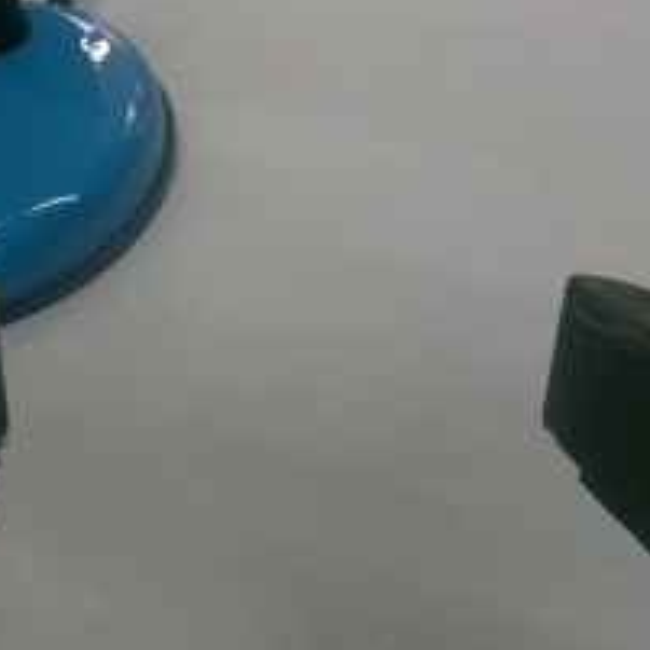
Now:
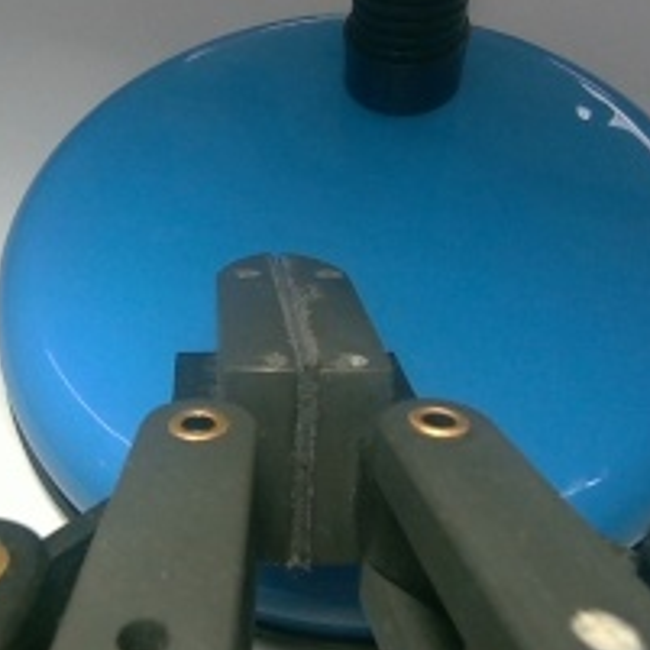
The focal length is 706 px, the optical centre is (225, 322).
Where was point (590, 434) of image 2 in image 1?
[30, 200]
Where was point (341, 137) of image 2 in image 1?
out of view
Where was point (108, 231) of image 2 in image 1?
out of view
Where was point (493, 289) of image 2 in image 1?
[4, 139]
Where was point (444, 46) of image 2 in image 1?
out of view
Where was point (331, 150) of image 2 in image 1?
out of view
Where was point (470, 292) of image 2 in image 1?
out of view
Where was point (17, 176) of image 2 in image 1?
out of view
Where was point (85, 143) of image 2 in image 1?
out of view
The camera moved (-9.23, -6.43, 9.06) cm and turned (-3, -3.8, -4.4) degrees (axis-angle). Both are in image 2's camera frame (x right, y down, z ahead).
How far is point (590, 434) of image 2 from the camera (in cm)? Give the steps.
In image 1: (30, 200)
Lens distortion: small
Corrected for the turn = (30, 200) rotated by (3, 3.8, 4.4) degrees = (89, 151)
Parallax in x = 89 - 590 = -501 px
Pixels from centre = 89 - 225 = -136 px
Depth = (focal length * move right - pixels from centre * move ahead) / parallax = (706 * (-9.23) - (-136) * 9.06) / (-501) = (-6516.38 - (-1232.16)) / (-501) = -5284.22 / (-501) = 10.5 cm
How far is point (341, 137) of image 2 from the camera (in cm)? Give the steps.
In image 1: out of view, so can't triangulate
Estimated depth ~ 14.1 cm
